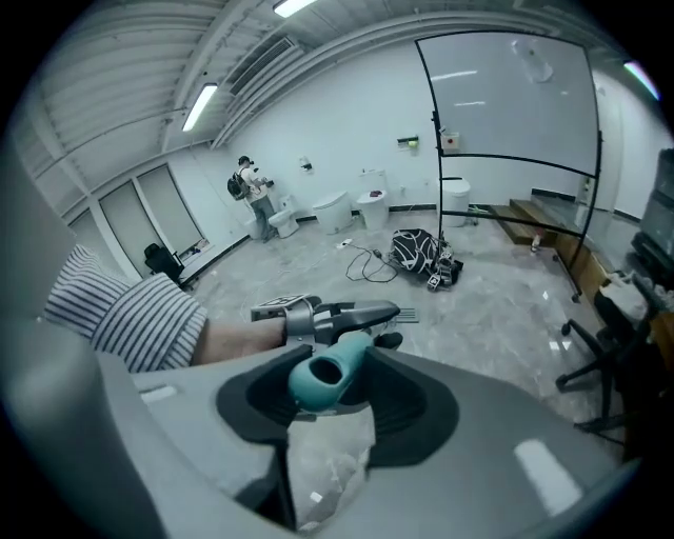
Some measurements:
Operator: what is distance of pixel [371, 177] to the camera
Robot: 204.0 cm
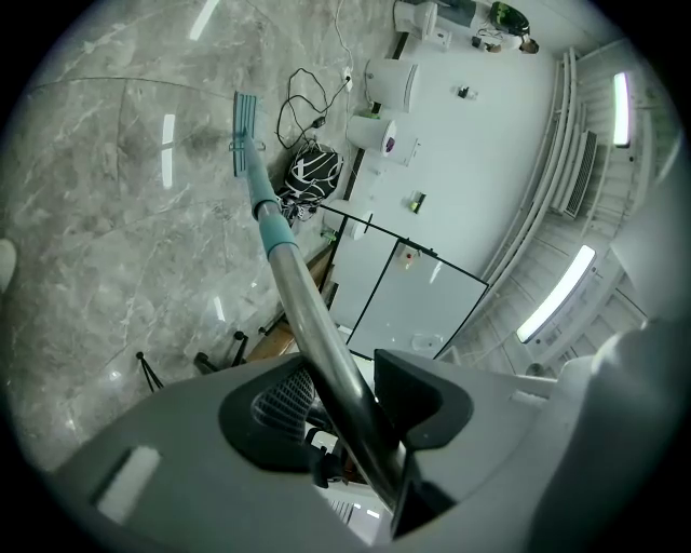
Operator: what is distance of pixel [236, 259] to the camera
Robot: 82.1 cm
